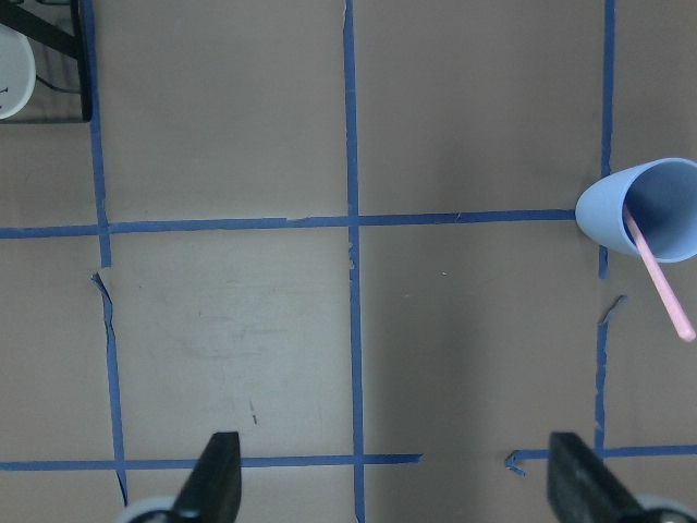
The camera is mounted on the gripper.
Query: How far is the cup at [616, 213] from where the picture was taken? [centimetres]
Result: 38.5 centimetres
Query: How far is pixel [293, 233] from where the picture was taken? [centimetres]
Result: 48.9 centimetres
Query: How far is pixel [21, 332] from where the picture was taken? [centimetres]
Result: 50.2 centimetres
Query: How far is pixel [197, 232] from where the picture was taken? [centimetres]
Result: 49.0 centimetres
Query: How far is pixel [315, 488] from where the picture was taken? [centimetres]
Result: 51.7 centimetres
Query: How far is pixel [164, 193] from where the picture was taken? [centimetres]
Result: 48.6 centimetres
